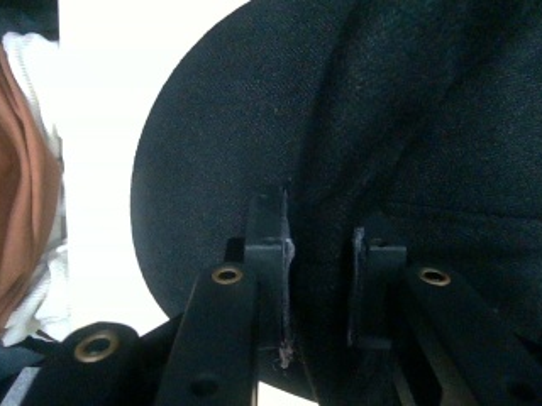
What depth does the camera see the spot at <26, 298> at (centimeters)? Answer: approximately 40.4 centimeters
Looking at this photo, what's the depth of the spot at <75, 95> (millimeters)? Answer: approximately 354 millimeters
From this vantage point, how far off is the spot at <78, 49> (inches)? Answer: approximately 13.8 inches
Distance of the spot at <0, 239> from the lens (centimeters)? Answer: approximately 36.1 centimeters
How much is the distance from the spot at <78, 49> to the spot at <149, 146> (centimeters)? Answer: approximately 27.8 centimeters
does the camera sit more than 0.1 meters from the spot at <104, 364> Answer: no
